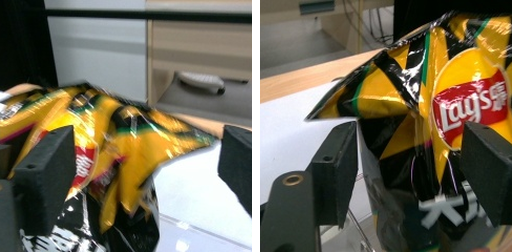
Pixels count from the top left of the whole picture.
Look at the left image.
For this image, determine the depth of the spot at (5, 138). Report lengths in m.
0.17 m
For this image, determine the depth of the spot at (99, 157). Report lengths in m.
0.16 m
For this image, determine the depth of the spot at (10, 40). Report lengths in m.
1.41 m
